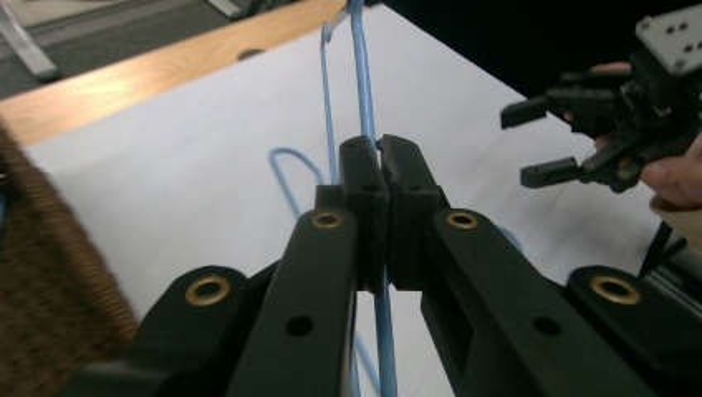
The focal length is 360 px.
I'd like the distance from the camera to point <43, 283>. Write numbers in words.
ten inches

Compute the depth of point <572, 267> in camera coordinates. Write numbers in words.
fourteen inches

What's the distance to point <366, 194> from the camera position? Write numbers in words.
three inches

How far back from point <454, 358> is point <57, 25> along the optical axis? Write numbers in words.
fifty-two inches

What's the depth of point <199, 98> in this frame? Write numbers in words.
sixteen inches

